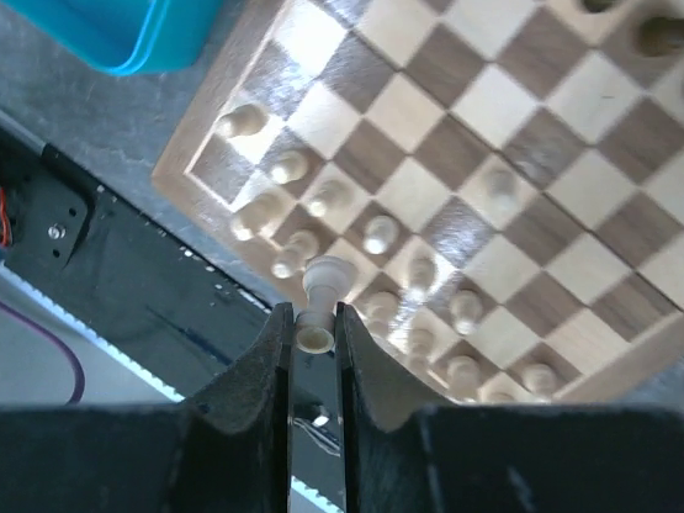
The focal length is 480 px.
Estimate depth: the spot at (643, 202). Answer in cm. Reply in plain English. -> Relative to the camera, the spot at (643, 202) sits at a depth of 23.2 cm.
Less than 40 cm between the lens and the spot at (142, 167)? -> yes
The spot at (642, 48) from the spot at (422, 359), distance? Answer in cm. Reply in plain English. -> The actual distance between the spot at (642, 48) and the spot at (422, 359) is close to 18.7 cm.
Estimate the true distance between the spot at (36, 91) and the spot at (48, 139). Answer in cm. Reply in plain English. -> Straight-line distance, the spot at (36, 91) to the spot at (48, 139): 3.2 cm.
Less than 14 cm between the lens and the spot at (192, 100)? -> no
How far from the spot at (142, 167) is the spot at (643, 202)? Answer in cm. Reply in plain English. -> Measured point to point, the spot at (643, 202) and the spot at (142, 167) are 28.9 cm apart.
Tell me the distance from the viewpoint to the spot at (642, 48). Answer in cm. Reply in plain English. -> The distance from the camera to the spot at (642, 48) is 20.8 cm.
